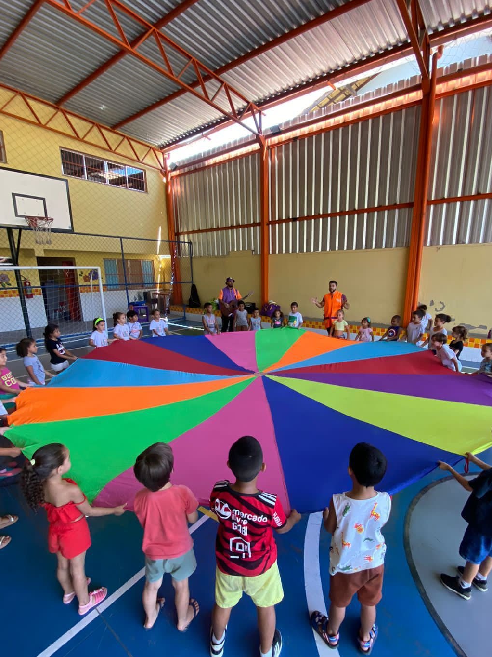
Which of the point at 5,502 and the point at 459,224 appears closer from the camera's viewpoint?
the point at 5,502

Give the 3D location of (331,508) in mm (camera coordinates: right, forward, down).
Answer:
(398, 1534, 834)

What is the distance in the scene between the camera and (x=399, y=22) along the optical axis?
617 centimetres

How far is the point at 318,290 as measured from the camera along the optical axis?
934cm

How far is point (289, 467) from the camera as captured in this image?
2124mm

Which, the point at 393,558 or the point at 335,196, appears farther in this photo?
the point at 335,196

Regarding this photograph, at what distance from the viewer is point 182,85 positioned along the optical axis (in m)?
7.15

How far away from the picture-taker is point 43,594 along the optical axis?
2029 mm

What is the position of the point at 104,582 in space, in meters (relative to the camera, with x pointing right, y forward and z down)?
(-0.88, 2.10, 1.58)

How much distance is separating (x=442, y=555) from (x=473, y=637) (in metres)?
0.54

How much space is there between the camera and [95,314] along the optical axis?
12.0 m

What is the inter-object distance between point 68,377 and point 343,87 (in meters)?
10.5

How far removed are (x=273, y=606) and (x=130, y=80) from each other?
10.5m

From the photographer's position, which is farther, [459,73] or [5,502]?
[459,73]

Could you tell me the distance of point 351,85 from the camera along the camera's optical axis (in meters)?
9.85

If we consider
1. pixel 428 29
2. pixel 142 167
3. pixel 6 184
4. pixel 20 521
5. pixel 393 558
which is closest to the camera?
pixel 393 558

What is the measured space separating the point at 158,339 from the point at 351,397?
2.89m

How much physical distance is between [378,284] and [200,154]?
7.73 meters

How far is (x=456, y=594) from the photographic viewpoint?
1899mm

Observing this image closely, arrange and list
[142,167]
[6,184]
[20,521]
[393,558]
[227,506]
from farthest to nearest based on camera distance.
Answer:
[142,167], [6,184], [20,521], [393,558], [227,506]

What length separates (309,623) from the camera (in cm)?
178

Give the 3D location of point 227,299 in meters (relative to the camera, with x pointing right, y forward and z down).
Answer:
(-0.41, 8.12, -0.66)

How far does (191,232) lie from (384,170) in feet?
22.9
